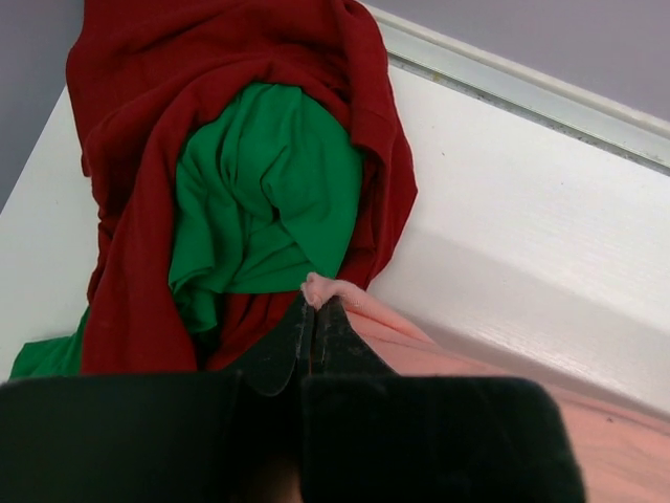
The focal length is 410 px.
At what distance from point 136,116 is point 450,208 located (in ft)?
0.699

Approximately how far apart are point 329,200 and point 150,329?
125mm

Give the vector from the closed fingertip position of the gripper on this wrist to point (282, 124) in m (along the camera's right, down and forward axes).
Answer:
(-0.023, -0.084, 0.059)

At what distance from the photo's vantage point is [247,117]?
0.719 feet

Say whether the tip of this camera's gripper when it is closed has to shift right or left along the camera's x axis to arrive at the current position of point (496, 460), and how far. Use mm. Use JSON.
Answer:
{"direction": "right", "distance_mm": 18}

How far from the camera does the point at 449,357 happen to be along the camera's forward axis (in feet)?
0.949

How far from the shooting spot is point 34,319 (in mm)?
307

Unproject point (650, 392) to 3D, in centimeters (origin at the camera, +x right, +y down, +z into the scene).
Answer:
(21.7, 9.3, 28.1)

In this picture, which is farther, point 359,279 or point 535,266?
point 535,266

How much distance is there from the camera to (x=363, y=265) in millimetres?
256

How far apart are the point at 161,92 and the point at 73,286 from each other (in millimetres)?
174

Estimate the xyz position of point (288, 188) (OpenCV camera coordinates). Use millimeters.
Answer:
(-25, -36, 211)

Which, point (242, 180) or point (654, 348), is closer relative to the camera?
point (242, 180)

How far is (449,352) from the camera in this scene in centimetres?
29.0

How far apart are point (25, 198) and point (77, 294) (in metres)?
0.089

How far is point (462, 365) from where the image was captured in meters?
0.288

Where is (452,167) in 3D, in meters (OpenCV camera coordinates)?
(0.085, -0.067, 0.304)

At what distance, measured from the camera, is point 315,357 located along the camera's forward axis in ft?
0.292

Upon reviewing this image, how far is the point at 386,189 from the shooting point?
23.5cm

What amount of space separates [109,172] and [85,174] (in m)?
0.092

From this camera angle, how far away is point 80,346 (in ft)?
0.840

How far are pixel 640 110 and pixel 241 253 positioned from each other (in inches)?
12.14

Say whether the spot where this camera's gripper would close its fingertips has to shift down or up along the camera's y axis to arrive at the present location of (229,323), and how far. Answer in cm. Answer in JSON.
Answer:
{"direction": "down", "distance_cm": 2.6}

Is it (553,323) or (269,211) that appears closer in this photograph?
(269,211)

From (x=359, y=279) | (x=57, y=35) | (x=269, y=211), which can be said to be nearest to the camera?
(x=269, y=211)

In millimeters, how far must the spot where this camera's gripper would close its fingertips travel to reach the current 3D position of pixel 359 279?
108

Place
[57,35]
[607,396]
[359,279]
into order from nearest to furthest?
[359,279] → [607,396] → [57,35]
